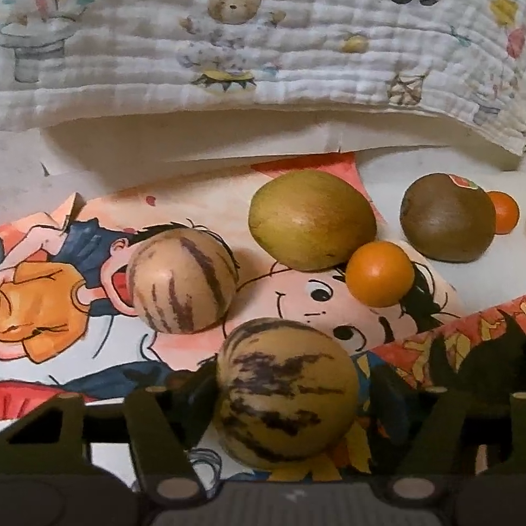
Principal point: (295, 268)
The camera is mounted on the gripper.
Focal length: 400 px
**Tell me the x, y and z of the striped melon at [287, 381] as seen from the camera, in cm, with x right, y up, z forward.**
[-0.3, -3.2, 11.6]

